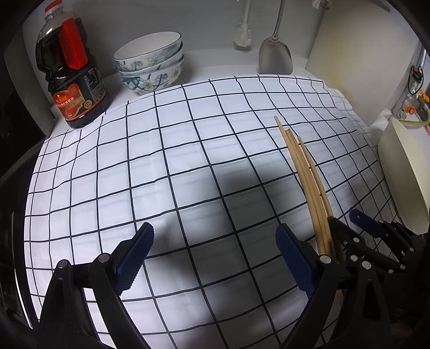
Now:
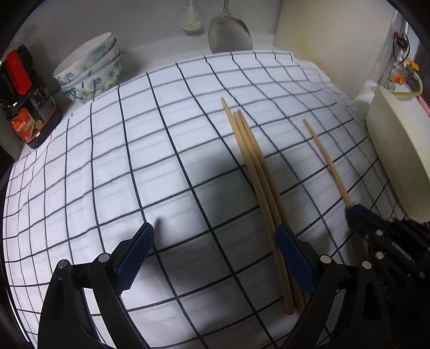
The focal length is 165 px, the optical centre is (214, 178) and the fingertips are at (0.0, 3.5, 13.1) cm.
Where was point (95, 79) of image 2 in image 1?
[162, 74]
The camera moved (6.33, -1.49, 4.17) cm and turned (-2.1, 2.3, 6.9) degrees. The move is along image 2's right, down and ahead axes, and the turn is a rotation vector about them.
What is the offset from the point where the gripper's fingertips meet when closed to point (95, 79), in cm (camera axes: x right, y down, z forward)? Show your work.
Same point in image 1: (162, 74)
Lens distortion: too large to triangulate
Depth by eye ≈ 15.6 cm
Right of the camera ≈ -17.0 cm
Down from the camera ≈ -14.3 cm
Offset = (right, down, depth) − fingertips = (-17.0, -14.3, 15.6) − (0.0, 3.5, 13.1) = (-17.0, -17.8, 2.5) cm
Would closing now pinch that exact spot? no
